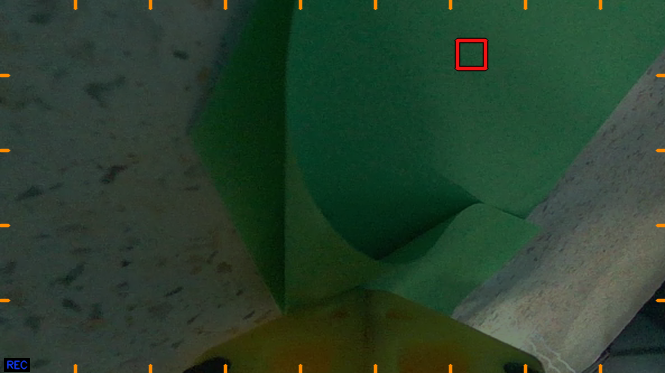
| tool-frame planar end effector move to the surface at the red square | right: 1.7 cm, up: 5.5 cm |
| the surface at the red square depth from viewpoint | 7.0 cm |
